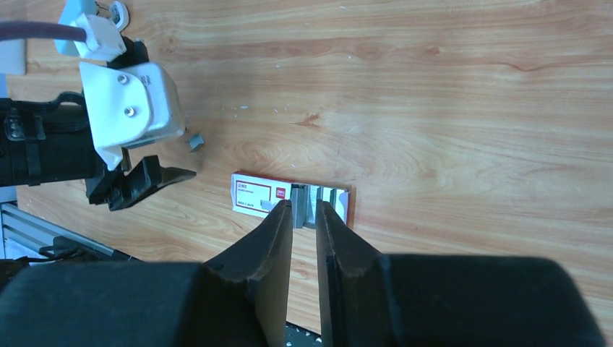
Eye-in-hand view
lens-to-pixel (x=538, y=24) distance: 19.5 cm
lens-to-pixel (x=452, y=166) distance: 22.7 cm
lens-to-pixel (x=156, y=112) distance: 17.7 cm
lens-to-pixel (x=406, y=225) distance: 24.8 cm
